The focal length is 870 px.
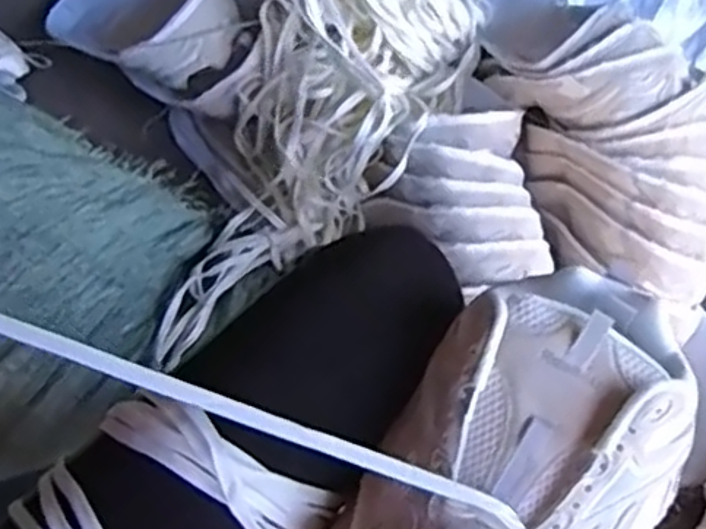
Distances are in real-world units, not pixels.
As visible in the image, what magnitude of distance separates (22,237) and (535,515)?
1.882ft

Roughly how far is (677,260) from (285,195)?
413 millimetres

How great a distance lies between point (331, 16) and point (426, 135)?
0.17 meters

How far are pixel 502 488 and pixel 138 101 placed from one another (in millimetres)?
814

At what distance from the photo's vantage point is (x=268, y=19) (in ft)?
3.11

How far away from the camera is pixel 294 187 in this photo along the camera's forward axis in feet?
3.09

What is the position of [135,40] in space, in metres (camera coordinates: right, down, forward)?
(-0.234, -0.240, 0.958)

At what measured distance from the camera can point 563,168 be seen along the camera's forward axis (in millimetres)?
959

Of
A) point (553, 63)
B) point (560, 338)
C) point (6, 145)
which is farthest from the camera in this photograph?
point (553, 63)

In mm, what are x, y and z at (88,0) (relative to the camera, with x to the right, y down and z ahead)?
(-322, -320, 1086)

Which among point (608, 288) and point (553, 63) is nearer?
point (608, 288)

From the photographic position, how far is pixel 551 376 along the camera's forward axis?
0.41 meters

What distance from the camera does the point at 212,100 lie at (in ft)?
3.15

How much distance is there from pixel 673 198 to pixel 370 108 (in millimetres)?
315

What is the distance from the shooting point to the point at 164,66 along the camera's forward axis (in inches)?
37.37

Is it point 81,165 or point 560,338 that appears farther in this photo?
point 81,165

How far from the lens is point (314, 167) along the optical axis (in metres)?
0.92

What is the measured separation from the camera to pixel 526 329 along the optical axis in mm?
417

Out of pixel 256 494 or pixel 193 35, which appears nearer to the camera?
pixel 256 494

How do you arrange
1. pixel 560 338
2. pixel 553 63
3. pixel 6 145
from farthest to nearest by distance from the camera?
pixel 553 63, pixel 6 145, pixel 560 338

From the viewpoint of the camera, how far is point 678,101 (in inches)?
36.01

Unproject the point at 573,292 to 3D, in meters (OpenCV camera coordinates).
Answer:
(0.113, 0.015, 0.449)

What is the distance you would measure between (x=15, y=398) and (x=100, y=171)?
23.9 centimetres
